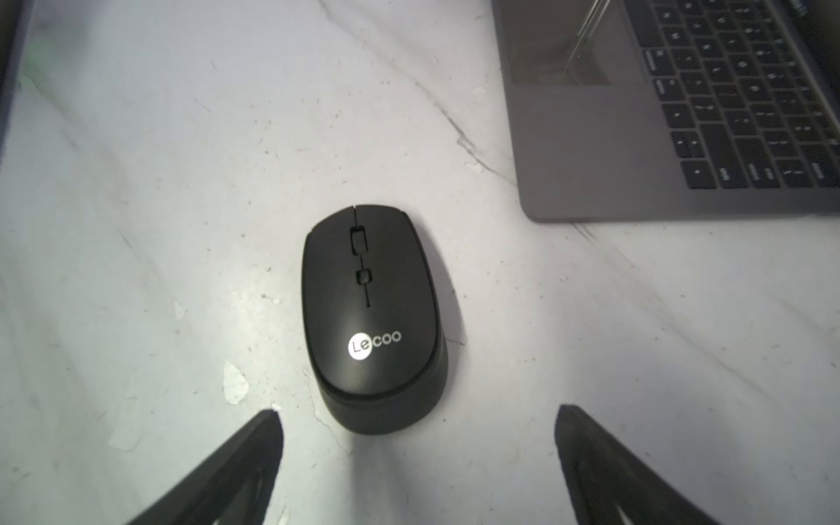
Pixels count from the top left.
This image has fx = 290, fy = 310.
If this scene were split into depth-ordered layers for compositing, would the layer for the laptop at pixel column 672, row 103 sit above the layer for the black mouse? No
If the left and right halves of the photo were swapped, would the laptop end up in the left half? Yes
In a horizontally flipped copy of this image, which side of the laptop would the black mouse be on, left or right? Right
To crop the laptop out of the photo while keeping the black mouse, which edge should you trim from: top or bottom? Top
